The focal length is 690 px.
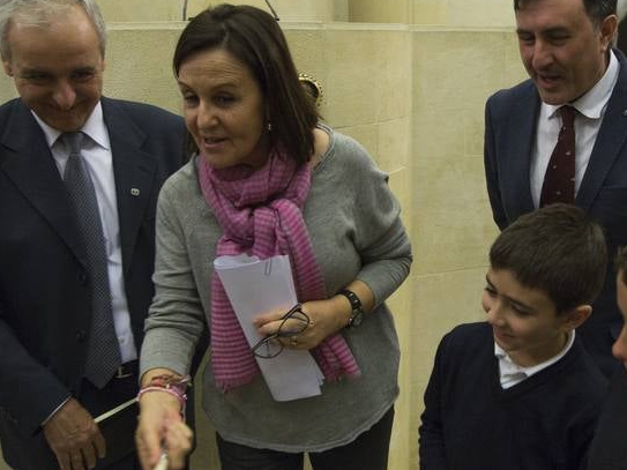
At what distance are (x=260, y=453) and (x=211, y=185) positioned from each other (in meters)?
0.66

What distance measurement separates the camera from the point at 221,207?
5.13ft

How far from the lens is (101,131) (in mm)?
1727

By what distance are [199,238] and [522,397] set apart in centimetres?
79

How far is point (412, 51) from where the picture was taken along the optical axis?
276 centimetres

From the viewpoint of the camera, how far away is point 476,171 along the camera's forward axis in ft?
9.70

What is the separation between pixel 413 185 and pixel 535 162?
3.32 ft

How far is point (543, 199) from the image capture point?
6.13 feet

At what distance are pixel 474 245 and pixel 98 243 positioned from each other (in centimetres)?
180

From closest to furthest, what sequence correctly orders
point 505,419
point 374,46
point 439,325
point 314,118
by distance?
point 505,419, point 314,118, point 374,46, point 439,325

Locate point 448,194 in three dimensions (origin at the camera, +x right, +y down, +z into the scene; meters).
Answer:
(0.59, -0.17, 2.95)

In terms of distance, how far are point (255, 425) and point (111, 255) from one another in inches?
21.4

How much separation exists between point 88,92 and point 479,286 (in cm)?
201

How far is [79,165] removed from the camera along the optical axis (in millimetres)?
1682

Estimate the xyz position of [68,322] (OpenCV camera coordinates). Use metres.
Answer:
(-0.57, 0.21, 1.68)

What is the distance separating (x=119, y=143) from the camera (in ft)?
5.70

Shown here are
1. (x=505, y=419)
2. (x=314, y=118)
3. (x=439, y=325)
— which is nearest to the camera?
(x=505, y=419)

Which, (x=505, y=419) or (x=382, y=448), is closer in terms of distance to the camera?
(x=505, y=419)

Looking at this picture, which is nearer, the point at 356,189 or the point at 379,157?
the point at 356,189

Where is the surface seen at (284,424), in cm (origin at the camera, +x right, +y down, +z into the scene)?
(-6, 46, 167)

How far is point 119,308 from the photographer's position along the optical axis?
69.2 inches

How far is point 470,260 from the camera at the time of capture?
9.95ft

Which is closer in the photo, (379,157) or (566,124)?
(566,124)
